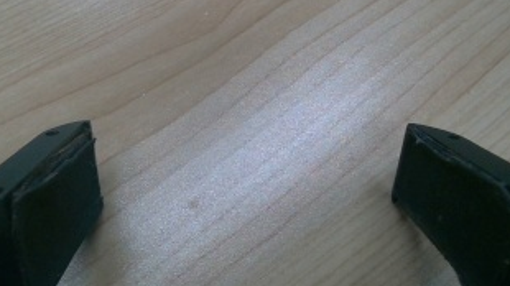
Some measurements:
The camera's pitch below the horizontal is 64 deg.
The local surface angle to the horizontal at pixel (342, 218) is 0 deg.
